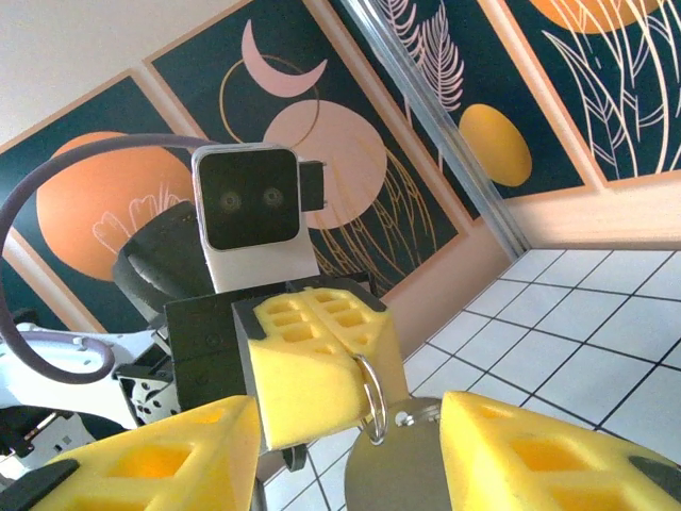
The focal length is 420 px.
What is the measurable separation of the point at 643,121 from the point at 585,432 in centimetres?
61.9

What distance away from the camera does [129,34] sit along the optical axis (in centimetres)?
72.6

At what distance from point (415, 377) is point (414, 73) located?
0.590m

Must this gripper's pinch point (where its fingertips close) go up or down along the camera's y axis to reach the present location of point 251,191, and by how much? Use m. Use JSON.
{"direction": "up", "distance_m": 0.064}

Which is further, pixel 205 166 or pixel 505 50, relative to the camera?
pixel 505 50

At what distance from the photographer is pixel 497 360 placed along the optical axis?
0.637 metres

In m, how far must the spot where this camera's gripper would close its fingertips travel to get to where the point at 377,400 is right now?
0.023

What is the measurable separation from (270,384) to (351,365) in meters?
0.026

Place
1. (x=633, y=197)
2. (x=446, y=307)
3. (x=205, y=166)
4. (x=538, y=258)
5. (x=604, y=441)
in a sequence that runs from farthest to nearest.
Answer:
(x=446, y=307) → (x=538, y=258) → (x=633, y=197) → (x=205, y=166) → (x=604, y=441)

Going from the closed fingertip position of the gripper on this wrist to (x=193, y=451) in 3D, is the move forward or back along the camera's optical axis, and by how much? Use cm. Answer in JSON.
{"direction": "back", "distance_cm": 2.6}

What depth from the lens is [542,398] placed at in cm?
51.7

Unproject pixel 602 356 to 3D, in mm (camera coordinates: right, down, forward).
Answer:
(324, 118, 513)

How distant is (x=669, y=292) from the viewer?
53.0 centimetres

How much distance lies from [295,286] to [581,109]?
0.600 meters

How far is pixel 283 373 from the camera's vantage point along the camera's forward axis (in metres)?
0.123

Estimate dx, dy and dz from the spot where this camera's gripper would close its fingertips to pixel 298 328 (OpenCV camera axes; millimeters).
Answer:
(-16, -12, 47)

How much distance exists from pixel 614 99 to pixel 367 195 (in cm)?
43.9

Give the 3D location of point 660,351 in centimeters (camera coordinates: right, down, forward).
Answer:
(35.8, 10.3, 46.5)

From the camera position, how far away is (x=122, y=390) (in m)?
0.285

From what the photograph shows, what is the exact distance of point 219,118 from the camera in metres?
0.775

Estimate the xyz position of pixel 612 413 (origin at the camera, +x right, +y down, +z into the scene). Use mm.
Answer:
(287, 162, 439)

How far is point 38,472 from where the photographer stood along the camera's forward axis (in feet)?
0.204

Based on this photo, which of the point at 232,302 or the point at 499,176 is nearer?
the point at 232,302

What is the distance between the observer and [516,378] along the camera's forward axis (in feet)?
1.892

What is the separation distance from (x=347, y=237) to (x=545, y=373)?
1.426 ft

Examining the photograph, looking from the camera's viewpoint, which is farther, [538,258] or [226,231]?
[538,258]

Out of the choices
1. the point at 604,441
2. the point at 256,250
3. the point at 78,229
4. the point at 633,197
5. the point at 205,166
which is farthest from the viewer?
the point at 78,229
